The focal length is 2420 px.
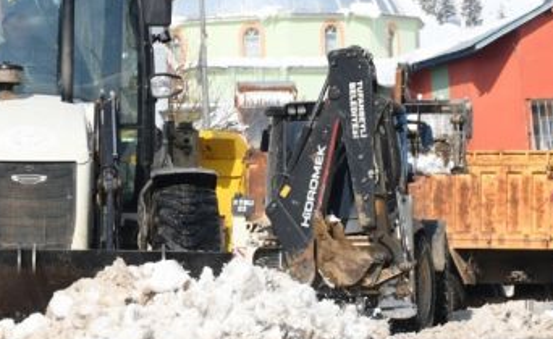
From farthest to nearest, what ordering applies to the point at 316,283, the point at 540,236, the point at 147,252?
the point at 540,236 → the point at 316,283 → the point at 147,252

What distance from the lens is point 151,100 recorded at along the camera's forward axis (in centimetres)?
1745

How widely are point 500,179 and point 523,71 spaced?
28660mm

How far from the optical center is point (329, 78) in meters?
27.3

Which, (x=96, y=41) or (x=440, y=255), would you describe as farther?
(x=440, y=255)

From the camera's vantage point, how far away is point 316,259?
2706cm

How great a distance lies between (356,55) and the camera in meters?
27.3

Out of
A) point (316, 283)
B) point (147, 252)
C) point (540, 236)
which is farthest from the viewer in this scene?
point (540, 236)

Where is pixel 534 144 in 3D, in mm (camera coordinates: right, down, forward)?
(6642, -647, 62406)

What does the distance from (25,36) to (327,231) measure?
10547 millimetres

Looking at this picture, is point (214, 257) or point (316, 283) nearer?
point (214, 257)

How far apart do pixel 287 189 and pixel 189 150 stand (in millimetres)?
8215

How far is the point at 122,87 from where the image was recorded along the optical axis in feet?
56.6

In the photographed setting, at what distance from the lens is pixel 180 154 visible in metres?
19.3

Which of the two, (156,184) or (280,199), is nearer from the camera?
(156,184)

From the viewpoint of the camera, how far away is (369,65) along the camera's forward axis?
89.3 ft

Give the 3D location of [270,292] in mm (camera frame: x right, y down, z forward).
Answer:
(-32, 699, 13677)

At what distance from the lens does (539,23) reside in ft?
205

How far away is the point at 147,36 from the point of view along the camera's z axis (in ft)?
56.9

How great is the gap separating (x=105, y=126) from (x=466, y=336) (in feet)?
38.6

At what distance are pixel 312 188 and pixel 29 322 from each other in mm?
13088

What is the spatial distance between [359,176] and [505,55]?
35.9 metres

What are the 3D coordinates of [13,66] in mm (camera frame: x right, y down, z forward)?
(-1797, -702, 16488)
